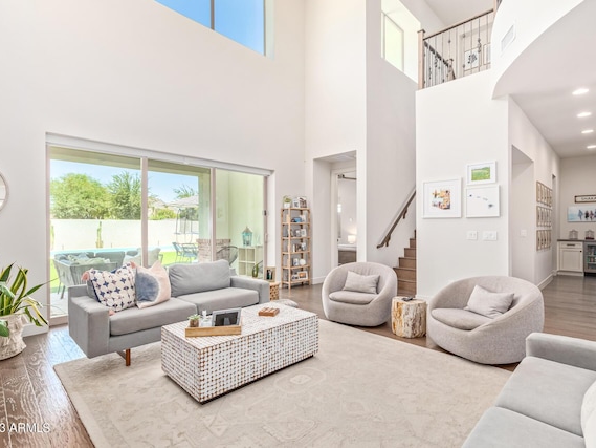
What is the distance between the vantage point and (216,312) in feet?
8.96

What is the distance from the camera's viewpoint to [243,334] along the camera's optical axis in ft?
8.38

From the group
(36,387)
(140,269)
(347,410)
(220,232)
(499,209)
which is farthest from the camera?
(220,232)

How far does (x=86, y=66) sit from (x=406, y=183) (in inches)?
235

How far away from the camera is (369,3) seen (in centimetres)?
613

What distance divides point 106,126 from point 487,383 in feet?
17.2

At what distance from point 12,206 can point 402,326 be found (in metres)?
4.65

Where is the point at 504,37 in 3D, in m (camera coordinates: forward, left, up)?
(3.72, -2.40, 2.16)

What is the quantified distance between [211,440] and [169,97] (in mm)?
4750

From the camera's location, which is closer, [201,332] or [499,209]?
[201,332]

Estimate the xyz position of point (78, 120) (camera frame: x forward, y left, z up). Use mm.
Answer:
(4374, 2822, 1334)

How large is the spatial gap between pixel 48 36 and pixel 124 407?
173 inches

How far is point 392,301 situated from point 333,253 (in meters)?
3.52

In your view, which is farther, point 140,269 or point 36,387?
point 140,269

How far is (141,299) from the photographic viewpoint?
11.3ft

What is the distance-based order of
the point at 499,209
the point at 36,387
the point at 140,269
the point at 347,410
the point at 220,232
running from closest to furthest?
1. the point at 347,410
2. the point at 36,387
3. the point at 140,269
4. the point at 499,209
5. the point at 220,232

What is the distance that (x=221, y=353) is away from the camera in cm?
238

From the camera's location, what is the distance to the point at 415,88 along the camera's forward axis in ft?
25.1

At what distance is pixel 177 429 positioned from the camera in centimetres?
205

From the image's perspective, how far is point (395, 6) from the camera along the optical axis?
282 inches

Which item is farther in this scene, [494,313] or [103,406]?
[494,313]

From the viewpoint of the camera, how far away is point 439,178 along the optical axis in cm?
496

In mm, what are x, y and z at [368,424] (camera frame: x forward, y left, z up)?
(2052, -445, -1258)
